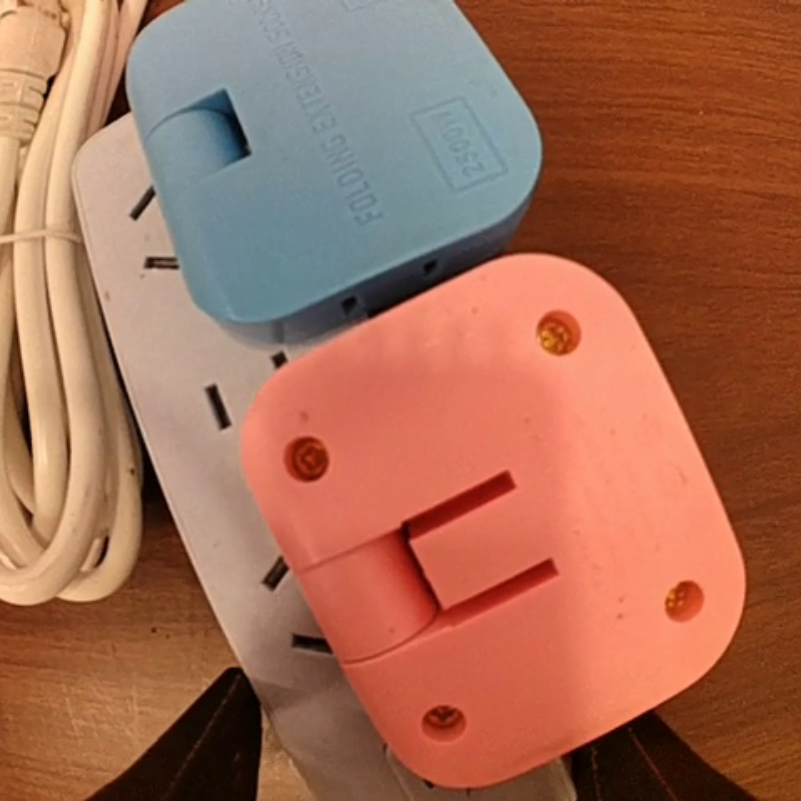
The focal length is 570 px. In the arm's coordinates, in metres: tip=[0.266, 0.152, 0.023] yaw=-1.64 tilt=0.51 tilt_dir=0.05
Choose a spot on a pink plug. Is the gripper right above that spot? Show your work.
Pink plug: pixel (483, 484)
Spot straight below the gripper: (412, 699)
Gap right in the image ≈ 0.011 m
Gap up in the image ≈ 0.041 m
Image right, in the arm's axes = (cos(yaw), sin(yaw)) = (cos(-1.64), sin(-1.64)) = (-0.069, -0.998)
Image up, in the arm's axes = (-sin(yaw), cos(yaw)) = (0.998, -0.069)
Move = gap right * image right + gap up * image up = 0.011 * (-0.069, -0.998) + 0.041 * (0.998, -0.069) = (0.040, -0.014) m
New position = tip + move = (0.266, 0.152) + (0.040, -0.014) = (0.306, 0.138) m
Length of the move = sqrt(0.040^2 + (-0.014)^2) = 0.042 m
Lined up (within 0.02 m)? 0.042 >= 0.02, so no
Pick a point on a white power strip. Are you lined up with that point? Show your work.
White power strip: pixel (192, 379)
Spot straight below the gripper: (412, 699)
Gap right in the image ≈ -0.034 m
Gap up in the image ≈ 0.058 m
Image right, in the arm's axes = (cos(yaw), sin(yaw)) = (cos(-1.64), sin(-1.64)) = (-0.069, -0.998)
Image up, in the arm's axes = (-sin(yaw), cos(yaw)) = (0.998, -0.069)
Move = gap right * image right + gap up * image up = -0.034 * (-0.069, -0.998) + 0.058 * (0.998, -0.069) = (0.060, 0.030) m
New position = tip + move = (0.266, 0.152) + (0.060, 0.030) = (0.326, 0.182) m
Length of the move = sqrt(0.060^2 + 0.030^2) = 0.067 m
Lined up (within 0.02 m)? 0.067 >= 0.02, so no
